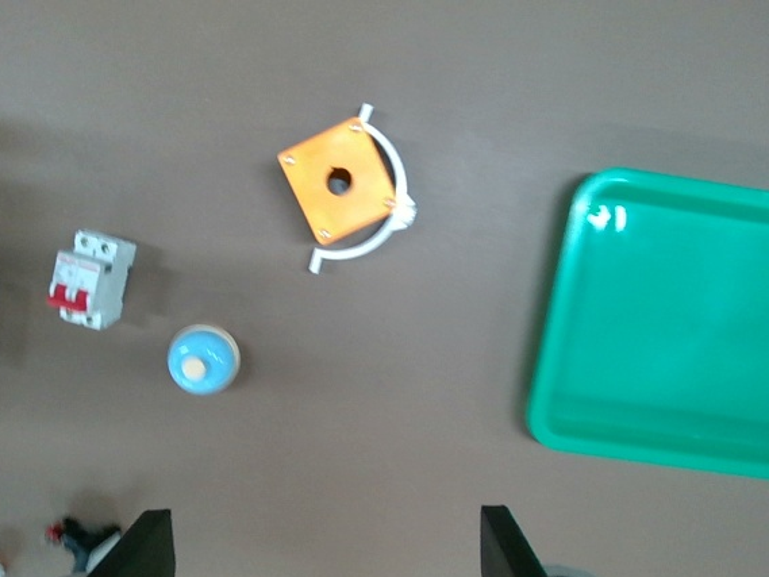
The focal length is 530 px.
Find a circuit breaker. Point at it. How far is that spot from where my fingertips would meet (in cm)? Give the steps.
Where the fingertips would meet: at (327, 516), depth ≈ 16.4 cm
Circuit breaker: at (89, 277), depth ≈ 42.4 cm
Ahead = object depth - fingertip depth = 42.4 - 16.4 = 26.0 cm
Right of the fingertips ≈ -21.0 cm
Down from the fingertips ≈ -10.0 cm
Straight-line distance = sqrt(ahead^2 + right^2 + down^2) = sqrt(26.0^2 + (-21.0)^2 + (-10.0)^2) = 34.9 cm
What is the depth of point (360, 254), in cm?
48.5
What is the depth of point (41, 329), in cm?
49.6
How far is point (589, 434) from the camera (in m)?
0.505
